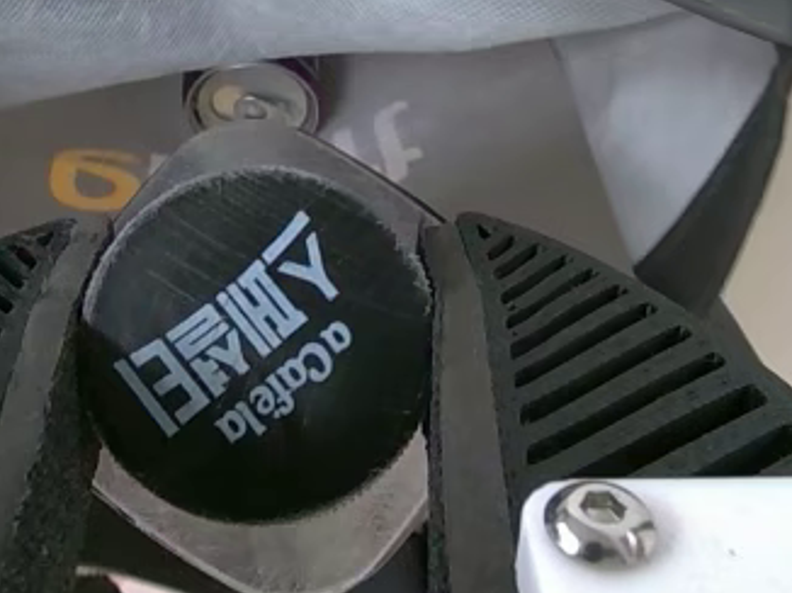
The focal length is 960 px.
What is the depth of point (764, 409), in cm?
7.9
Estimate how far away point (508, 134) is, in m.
0.37
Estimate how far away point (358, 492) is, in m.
0.10
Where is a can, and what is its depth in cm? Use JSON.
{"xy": [268, 91], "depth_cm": 38.4}
